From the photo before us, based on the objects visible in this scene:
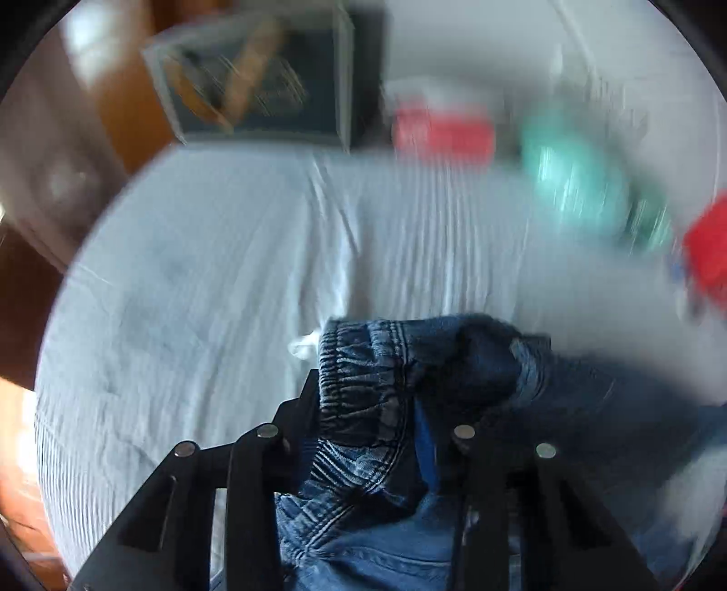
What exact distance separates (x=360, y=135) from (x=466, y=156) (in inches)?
4.93

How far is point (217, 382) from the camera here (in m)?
0.183

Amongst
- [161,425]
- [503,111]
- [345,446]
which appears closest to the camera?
[345,446]

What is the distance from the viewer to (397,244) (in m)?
0.237

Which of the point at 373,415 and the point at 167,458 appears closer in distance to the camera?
the point at 167,458

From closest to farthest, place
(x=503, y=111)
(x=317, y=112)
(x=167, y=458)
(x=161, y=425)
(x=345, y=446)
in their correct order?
(x=167, y=458) → (x=345, y=446) → (x=161, y=425) → (x=317, y=112) → (x=503, y=111)

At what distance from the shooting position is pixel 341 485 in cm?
10.3

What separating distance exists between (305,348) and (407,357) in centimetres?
9.8

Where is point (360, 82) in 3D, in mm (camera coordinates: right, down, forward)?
(-2, -219, 209)

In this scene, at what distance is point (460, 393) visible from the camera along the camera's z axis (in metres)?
0.122

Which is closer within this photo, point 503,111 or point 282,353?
point 282,353

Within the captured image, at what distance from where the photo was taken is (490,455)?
0.204ft

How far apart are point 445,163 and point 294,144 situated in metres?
0.179

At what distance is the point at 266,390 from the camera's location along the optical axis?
0.183 m

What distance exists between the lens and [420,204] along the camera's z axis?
0.848ft

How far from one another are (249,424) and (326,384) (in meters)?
0.105

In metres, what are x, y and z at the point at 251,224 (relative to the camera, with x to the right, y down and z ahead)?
(-0.105, -0.077, 0.243)

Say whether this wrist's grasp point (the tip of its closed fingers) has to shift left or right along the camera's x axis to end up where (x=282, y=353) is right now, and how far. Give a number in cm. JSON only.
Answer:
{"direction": "left", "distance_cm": 5.8}

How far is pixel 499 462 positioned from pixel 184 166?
16.81 inches

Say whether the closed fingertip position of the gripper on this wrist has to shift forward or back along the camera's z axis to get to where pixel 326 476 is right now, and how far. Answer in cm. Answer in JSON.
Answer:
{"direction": "back", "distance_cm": 2.6}

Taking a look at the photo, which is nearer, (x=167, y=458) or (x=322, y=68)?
(x=167, y=458)

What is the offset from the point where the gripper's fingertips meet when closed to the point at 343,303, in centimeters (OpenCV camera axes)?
(-1.4, -3.6, 8.2)

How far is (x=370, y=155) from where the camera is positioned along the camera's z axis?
11.41 inches

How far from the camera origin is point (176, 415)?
0.169 metres

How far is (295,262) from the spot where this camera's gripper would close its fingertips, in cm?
13.2

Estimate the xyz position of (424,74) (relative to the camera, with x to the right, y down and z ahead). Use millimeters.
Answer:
(120, -447, 391)

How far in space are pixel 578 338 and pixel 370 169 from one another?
0.906ft
